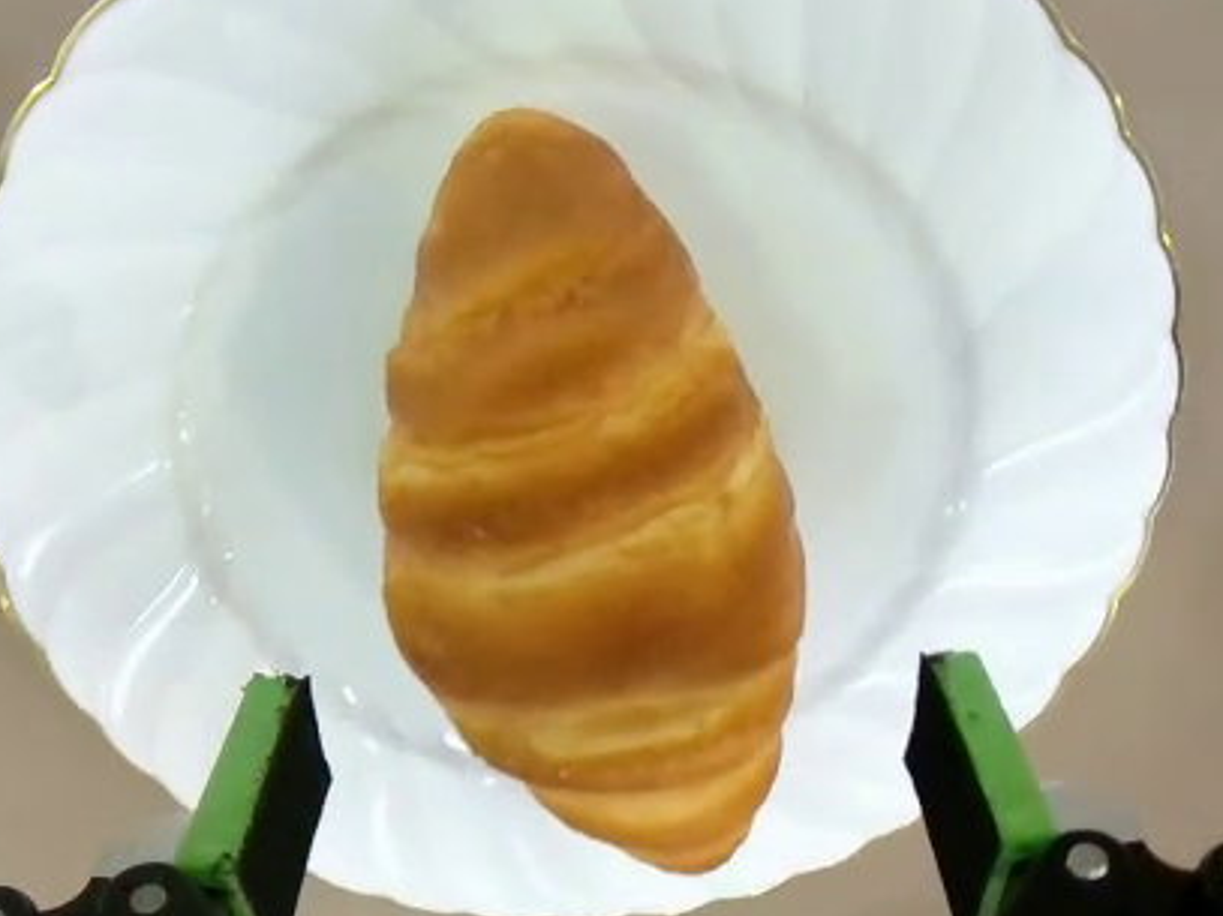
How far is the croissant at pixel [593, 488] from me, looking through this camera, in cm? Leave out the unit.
15.0

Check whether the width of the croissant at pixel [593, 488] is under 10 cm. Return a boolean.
true

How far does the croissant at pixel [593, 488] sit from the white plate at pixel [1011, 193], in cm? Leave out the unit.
8.5

